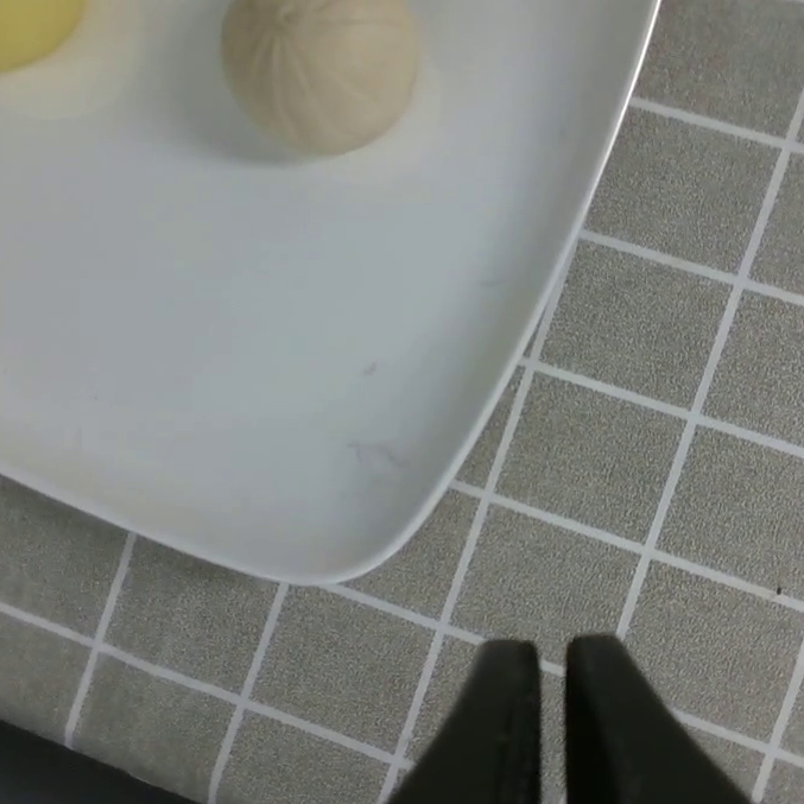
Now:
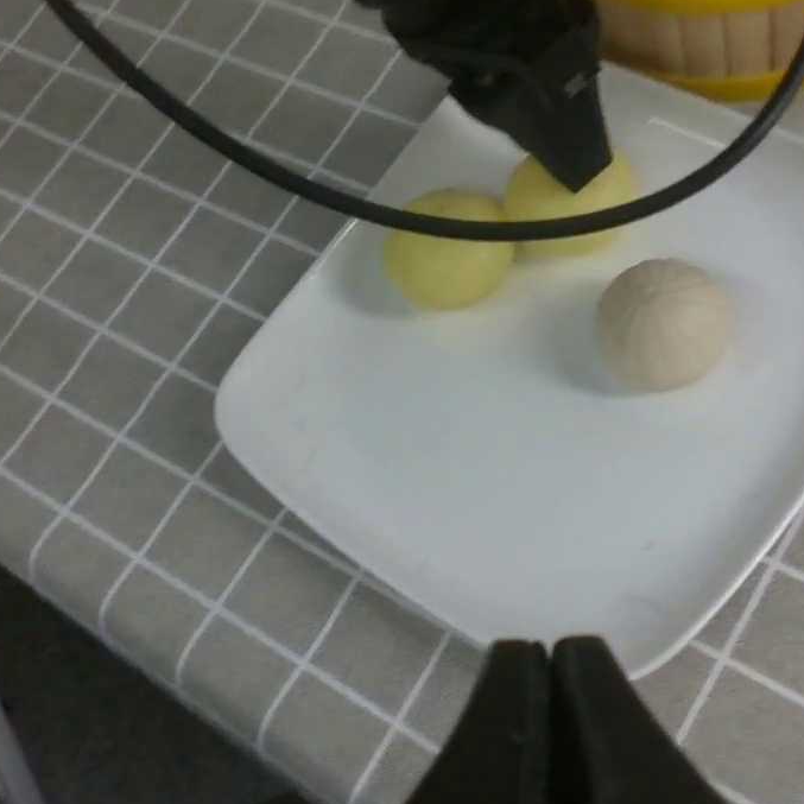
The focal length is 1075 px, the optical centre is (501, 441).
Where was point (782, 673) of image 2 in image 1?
[557, 504]
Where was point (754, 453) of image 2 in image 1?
[484, 221]
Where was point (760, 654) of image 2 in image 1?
[531, 484]
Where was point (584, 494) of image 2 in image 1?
[271, 315]
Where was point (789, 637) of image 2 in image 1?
[562, 455]
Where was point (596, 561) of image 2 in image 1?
[304, 404]
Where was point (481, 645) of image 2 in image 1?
[172, 549]
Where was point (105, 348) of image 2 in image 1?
out of view
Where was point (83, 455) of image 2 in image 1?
out of view
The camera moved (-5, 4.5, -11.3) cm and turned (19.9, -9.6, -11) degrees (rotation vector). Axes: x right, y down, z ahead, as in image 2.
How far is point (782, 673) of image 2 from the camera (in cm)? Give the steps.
In image 1: (557, 504)
Lens distortion: small
With the camera's turn undone = (557, 504) rotated by (-19.9, 9.6, 11) degrees = (701, 938)
Shift in y = 938 − 673 = 265 px
Pixels from centre = 938 − 441 = 497 px
Depth = (focal length × move down − pixels from centre × move ahead) ÷ shift = (1075 × 4.5 − 497 × (-11.3)) ÷ 265 = (4837.5 − (-5616.1)) ÷ 265 = 10453.6 ÷ 265 = 39.4 cm
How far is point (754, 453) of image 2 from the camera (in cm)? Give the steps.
In image 1: (484, 221)
Lens distortion: small
With the camera's turn undone = (484, 221) rotated by (-19.9, 9.6, 11) degrees = (672, 615)
Shift in y = 615 − 453 = 162 px
Pixels from centre = 615 − 441 = 174 px
Depth = (focal length × move down − pixels from centre × move ahead) ÷ shift = (1075 × 4.5 − 174 × (-11.3)) ÷ 162 = (4837.5 − (-1966.2)) ÷ 162 = 6803.7 ÷ 162 = 42.0 cm
